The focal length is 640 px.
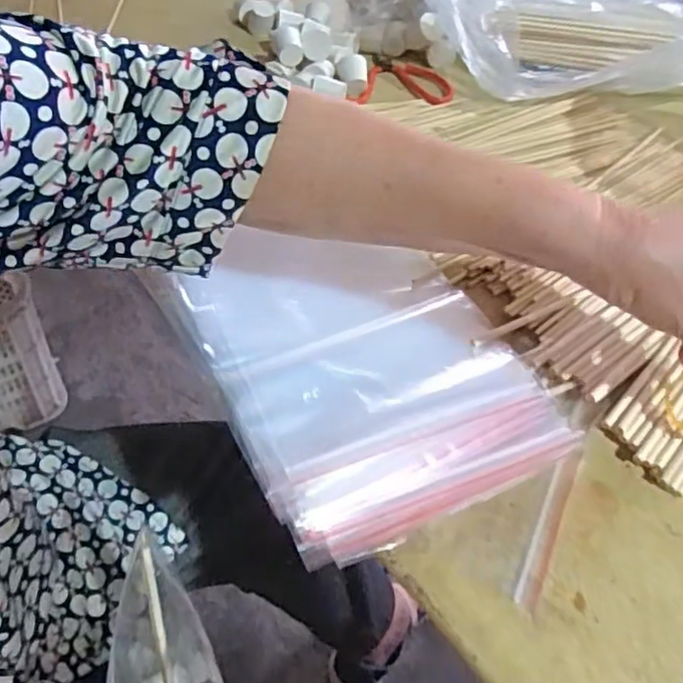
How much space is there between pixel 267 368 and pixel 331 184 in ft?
0.435

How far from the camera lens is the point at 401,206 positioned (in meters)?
0.324

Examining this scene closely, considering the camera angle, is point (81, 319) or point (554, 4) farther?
point (81, 319)

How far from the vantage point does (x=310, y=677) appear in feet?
3.224

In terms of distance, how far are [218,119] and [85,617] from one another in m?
0.398

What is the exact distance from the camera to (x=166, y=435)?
2.139ft

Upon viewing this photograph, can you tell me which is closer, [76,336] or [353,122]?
[353,122]

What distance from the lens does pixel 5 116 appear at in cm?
24.0

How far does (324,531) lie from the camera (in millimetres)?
345

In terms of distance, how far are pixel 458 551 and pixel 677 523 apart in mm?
122

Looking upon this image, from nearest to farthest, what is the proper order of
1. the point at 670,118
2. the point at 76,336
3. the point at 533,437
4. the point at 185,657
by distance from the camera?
the point at 533,437
the point at 185,657
the point at 670,118
the point at 76,336

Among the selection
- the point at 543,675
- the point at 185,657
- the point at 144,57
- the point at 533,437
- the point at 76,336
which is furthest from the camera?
the point at 76,336

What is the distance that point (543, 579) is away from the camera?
1.154 ft

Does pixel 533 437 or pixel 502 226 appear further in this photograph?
pixel 533 437

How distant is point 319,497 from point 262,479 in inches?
1.27

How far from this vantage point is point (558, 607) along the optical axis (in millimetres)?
345

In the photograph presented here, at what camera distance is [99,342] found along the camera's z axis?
1.251 metres

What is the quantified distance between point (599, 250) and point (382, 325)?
0.156 m

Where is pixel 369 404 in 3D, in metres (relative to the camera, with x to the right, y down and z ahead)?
(0.015, 0.035, 0.388)

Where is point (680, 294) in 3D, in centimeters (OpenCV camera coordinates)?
(15.2, -2.4, 31.1)

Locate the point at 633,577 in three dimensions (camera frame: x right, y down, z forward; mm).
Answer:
(143, 115, 356)

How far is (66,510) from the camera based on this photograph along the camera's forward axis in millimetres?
524

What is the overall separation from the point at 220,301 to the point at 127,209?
5.10 inches
